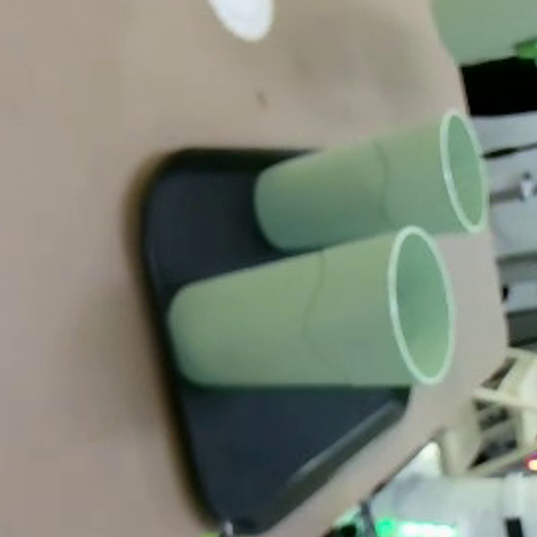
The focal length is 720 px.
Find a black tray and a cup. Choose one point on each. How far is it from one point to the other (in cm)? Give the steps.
Black tray: at (263, 445), depth ≈ 50.5 cm
Cup: at (417, 176), depth ≈ 46.3 cm
Difference across the image ≈ 21.6 cm
Depth difference = 50.5 − 46.3 = 4.2 cm
Straight-line distance = √(difference across the image² + depth difference²) = √(21.6² + 4.2²) = 22.0 cm
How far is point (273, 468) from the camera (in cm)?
51.0
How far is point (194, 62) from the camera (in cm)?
49.5
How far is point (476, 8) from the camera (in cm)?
54.4
